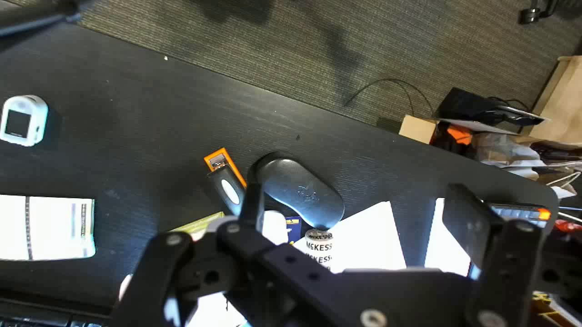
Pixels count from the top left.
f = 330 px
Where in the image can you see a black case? (303, 188)
